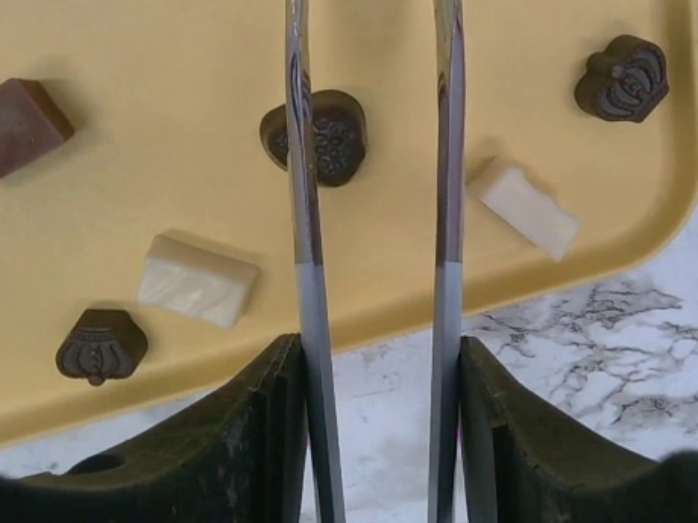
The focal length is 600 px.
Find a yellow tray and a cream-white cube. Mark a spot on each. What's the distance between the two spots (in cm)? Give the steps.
Yellow tray: at (143, 11), depth ≈ 17.3 cm
Cream-white cube: at (199, 284), depth ≈ 19.4 cm
Offset across the image ≈ 8.1 cm
Depth offset = 19.4 − 17.3 = 2.1 cm
Straight-line distance = √(offset across the image² + depth offset²) = √(8.1² + 2.1²) = 8.4 cm
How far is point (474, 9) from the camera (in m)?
0.18
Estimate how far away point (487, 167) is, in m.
0.20
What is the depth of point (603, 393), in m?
0.25
